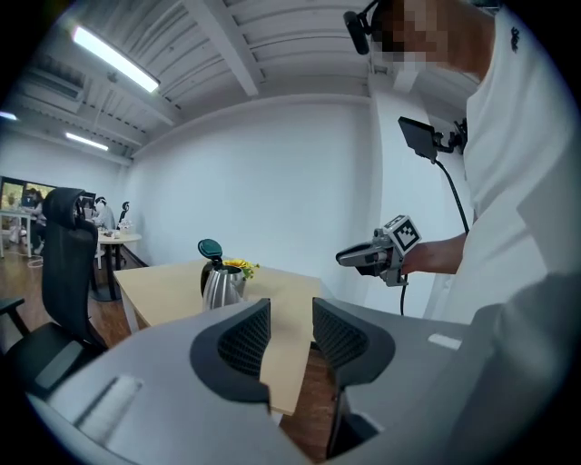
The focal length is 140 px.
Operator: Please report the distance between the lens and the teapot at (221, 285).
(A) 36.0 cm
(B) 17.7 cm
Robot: (A)
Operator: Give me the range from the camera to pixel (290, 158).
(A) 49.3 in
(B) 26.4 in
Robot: (A)
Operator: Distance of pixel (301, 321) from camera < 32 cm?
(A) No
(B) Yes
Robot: (A)
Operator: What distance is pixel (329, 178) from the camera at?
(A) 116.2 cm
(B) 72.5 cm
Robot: (A)
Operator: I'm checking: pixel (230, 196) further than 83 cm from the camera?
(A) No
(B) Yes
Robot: (B)
